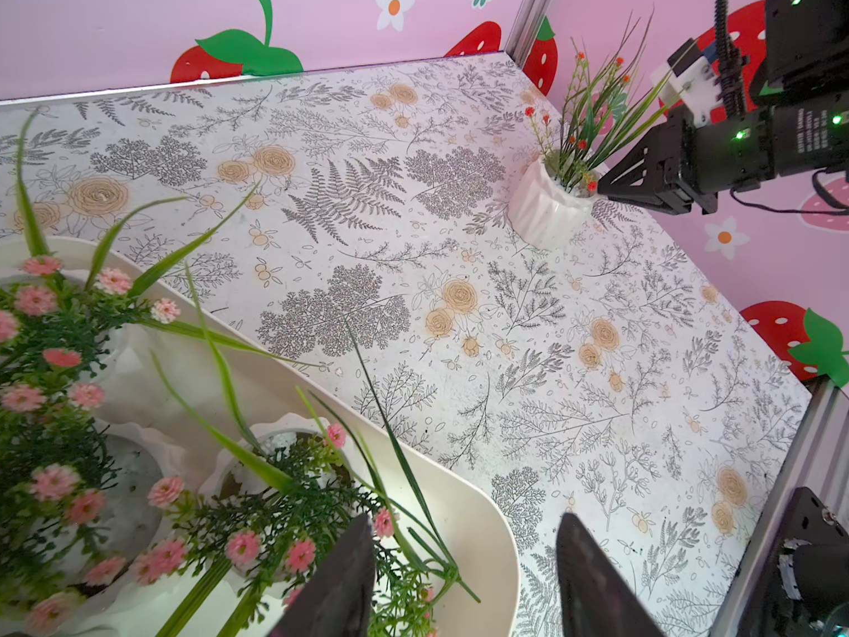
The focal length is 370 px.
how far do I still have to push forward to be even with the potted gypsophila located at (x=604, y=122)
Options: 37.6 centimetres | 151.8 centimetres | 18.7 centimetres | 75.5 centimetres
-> 37.6 centimetres
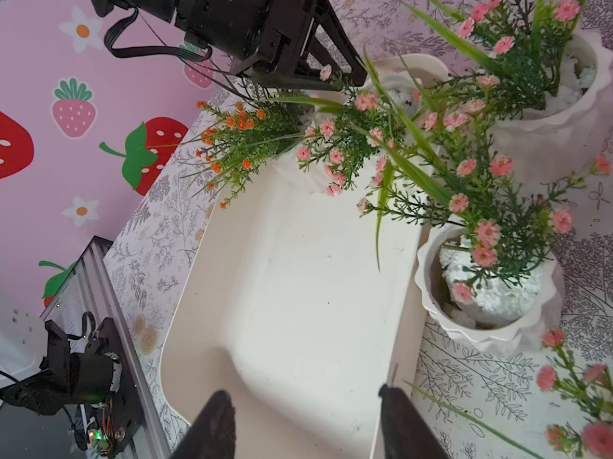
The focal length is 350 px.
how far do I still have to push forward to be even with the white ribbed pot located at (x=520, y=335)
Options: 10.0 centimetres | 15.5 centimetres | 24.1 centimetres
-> 10.0 centimetres
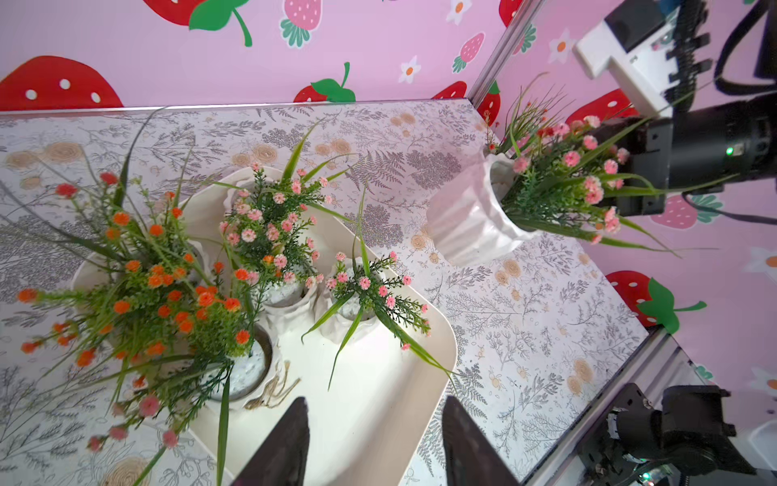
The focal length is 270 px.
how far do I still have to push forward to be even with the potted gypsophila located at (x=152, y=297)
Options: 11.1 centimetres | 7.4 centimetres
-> 11.1 centimetres
